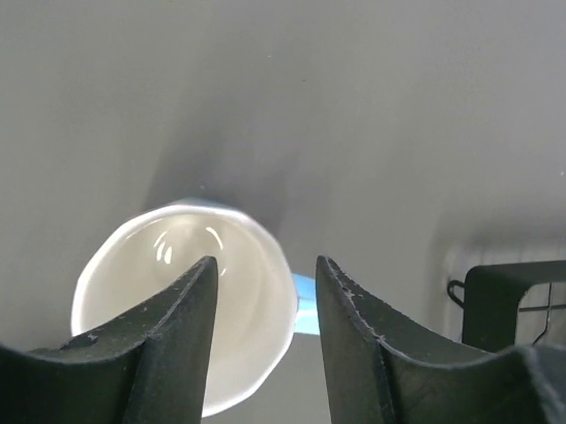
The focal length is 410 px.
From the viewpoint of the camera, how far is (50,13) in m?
0.226

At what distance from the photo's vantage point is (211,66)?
0.817 feet

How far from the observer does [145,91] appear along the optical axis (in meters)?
0.241

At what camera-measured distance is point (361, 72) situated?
27.2 centimetres

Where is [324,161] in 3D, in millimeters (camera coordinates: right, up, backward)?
(27, 33, -271)

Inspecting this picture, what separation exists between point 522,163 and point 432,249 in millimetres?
97

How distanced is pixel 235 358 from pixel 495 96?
263mm

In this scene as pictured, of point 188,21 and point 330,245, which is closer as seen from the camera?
point 188,21

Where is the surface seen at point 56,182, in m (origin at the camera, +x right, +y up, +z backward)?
(-0.133, 0.017, -0.234)

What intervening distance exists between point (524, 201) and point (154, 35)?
0.288 m

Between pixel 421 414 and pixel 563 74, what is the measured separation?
0.347m

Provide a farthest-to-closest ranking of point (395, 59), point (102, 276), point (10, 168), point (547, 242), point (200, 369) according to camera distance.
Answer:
point (547, 242), point (395, 59), point (10, 168), point (102, 276), point (200, 369)

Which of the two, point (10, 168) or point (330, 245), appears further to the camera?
point (330, 245)

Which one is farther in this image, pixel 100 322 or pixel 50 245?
pixel 50 245

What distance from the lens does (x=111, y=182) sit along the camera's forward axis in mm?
241

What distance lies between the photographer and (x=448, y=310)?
0.304 meters

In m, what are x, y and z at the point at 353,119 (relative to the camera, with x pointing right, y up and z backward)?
(0.047, 0.062, -0.273)

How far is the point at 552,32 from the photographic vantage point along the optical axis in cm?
30.4

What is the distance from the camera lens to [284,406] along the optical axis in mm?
281

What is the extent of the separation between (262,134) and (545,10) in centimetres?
23.6

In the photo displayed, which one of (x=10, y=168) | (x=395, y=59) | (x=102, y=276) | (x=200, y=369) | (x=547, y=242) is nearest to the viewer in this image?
(x=200, y=369)

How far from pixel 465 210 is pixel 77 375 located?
0.301 metres

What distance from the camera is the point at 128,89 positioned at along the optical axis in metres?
0.239
